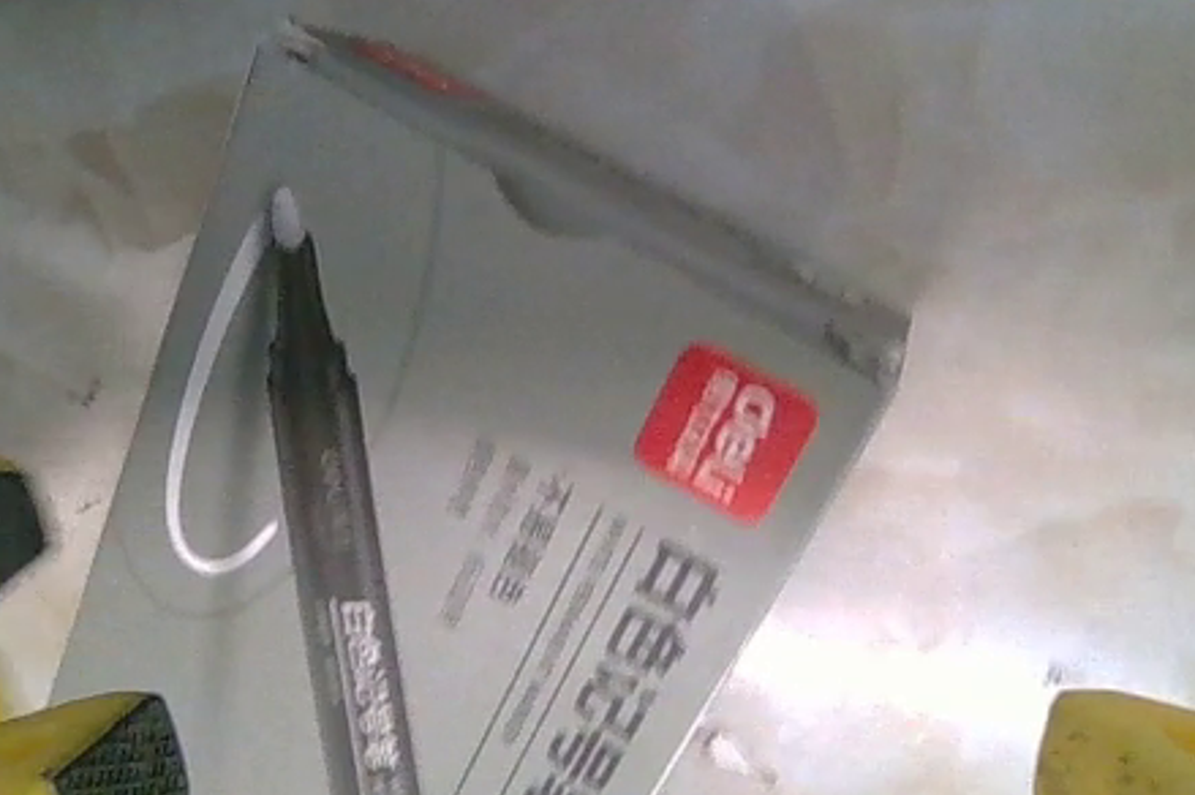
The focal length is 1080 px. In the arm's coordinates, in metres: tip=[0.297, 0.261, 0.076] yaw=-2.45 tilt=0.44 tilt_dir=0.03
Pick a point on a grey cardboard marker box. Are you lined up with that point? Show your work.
Grey cardboard marker box: at (621, 404)
Where the gripper would land: (696, 611)
Offset right in the image ≈ -0.009 m
Offset up in the image ≈ 0.023 m
Image right, in the arm's axes = (cos(yaw), sin(yaw)) = (cos(-2.45), sin(-2.45)) = (-0.770, -0.638)
Image up, in the arm's axes = (-sin(yaw), cos(yaw)) = (0.638, -0.770)
Move = offset right × image right + offset up × image up = -0.009 × (-0.770, -0.638) + 0.023 × (0.638, -0.770) = (0.022, -0.012) m
Goal = tip + move = (0.297, 0.261) + (0.022, -0.012) = (0.319, 0.249) m
Distance to move = √(0.022² + (-0.012)²) = 0.025 m
Lined up (within 0.02 m)? 0.025 ≥ 0.02, so no
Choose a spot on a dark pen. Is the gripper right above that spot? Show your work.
Dark pen: at (314, 396)
Where the gripper would land: (696, 611)
Offset right in the image ≈ -0.048 m
Offset up in the image ≈ 0.020 m
Image right, in the arm's axes = (cos(yaw), sin(yaw)) = (cos(-2.45), sin(-2.45)) = (-0.770, -0.638)
Image up, in the arm's axes = (-sin(yaw), cos(yaw)) = (0.638, -0.770)
Move = offset right × image right + offset up × image up = -0.048 × (-0.770, -0.638) + 0.020 × (0.638, -0.770) = (0.050, 0.015) m
Goal = tip + move = (0.297, 0.261) + (0.050, 0.015) = (0.347, 0.276) m
Distance to move = √(0.050² + 0.015²) = 0.052 m
Lined up (within 0.02 m)? 0.052 ≥ 0.02, so no
